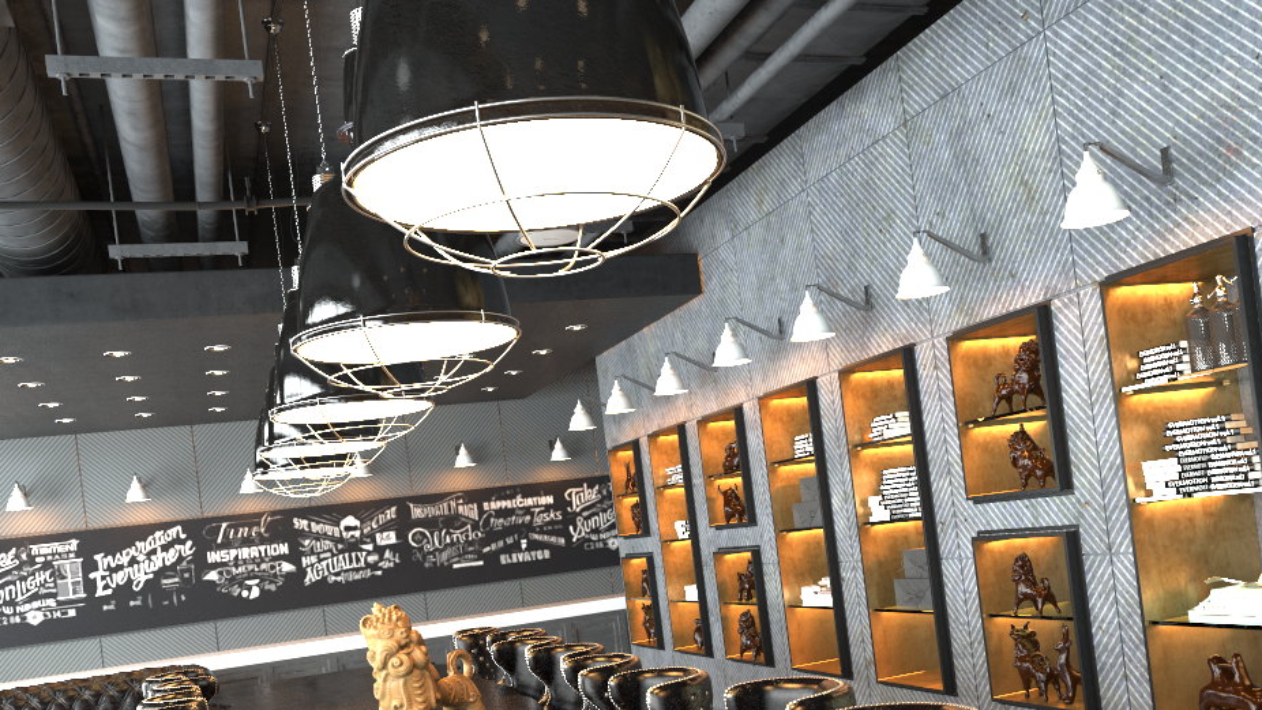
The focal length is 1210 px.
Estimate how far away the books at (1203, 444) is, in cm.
465.7
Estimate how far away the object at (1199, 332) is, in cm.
454.6
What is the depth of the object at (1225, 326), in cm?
443.8
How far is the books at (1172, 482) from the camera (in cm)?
474.6
